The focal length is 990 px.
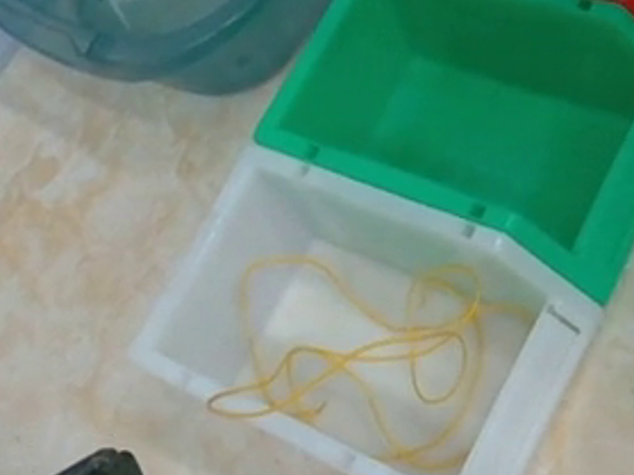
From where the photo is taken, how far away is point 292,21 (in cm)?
56.7

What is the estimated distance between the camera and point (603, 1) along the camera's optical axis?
0.45m

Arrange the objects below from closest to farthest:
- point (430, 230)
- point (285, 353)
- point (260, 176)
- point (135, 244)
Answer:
point (430, 230)
point (260, 176)
point (285, 353)
point (135, 244)

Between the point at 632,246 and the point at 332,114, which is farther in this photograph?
the point at 332,114

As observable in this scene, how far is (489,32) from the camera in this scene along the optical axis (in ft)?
1.66

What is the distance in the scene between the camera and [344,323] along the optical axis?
1.680ft

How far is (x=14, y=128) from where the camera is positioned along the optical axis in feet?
2.19

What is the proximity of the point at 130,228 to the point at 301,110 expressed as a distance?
0.15m

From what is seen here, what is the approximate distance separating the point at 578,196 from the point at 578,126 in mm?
41

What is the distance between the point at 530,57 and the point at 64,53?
254mm

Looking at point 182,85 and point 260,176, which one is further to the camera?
point 182,85

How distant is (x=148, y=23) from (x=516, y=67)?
0.851 ft

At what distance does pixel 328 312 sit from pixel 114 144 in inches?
7.68

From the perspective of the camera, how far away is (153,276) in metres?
0.57

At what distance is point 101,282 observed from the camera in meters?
0.59

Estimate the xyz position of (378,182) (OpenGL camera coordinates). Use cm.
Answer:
(2.9, 2.4, -45.1)

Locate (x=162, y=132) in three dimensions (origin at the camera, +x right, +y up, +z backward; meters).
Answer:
(-0.092, 0.062, -0.619)

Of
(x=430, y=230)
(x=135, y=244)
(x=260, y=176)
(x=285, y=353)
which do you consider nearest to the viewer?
(x=430, y=230)

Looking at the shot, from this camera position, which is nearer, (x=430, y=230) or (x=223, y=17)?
(x=430, y=230)

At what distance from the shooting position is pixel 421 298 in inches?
19.70

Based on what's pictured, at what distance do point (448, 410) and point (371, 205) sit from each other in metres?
0.11

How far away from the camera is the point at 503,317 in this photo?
480 millimetres

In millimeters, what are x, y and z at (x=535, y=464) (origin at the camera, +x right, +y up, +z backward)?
(103, -107, -446)
